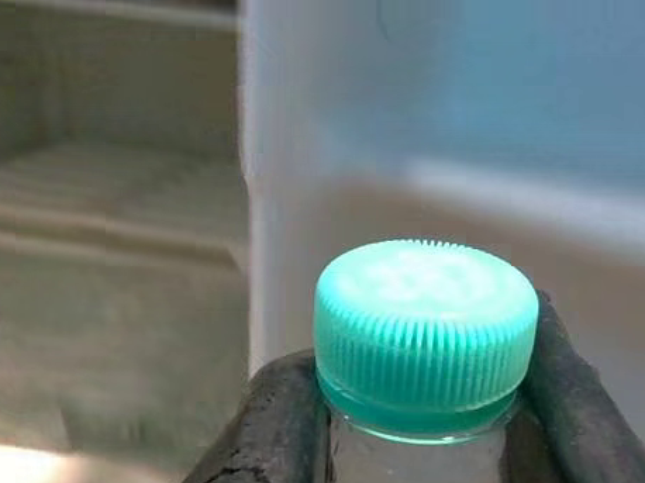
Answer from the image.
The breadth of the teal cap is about 2.9 centimeters.
